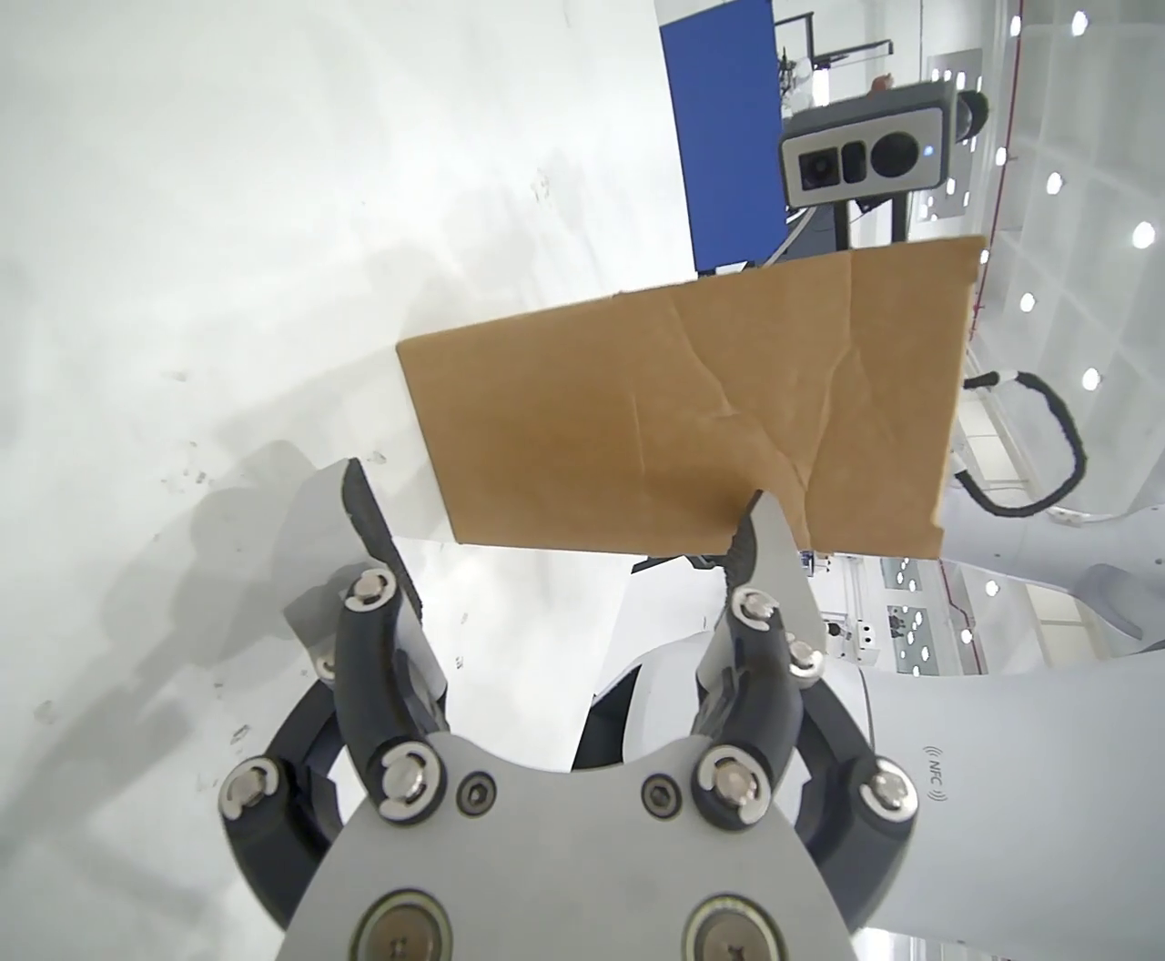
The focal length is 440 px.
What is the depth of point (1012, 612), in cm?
448.5
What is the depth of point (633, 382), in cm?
12.6
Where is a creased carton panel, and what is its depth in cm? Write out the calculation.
Pixel: (693, 409)
Edges: (428, 450), (958, 396)
Apparent span = sqrt((958 - 428)^2 + (450 - 396)^2) = 533 px
Actual span: about 15.7 cm
Depth = focal length * actual span / apparent span = 440 * 15.7 / 533 = 13.0 cm
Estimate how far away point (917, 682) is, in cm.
37.4
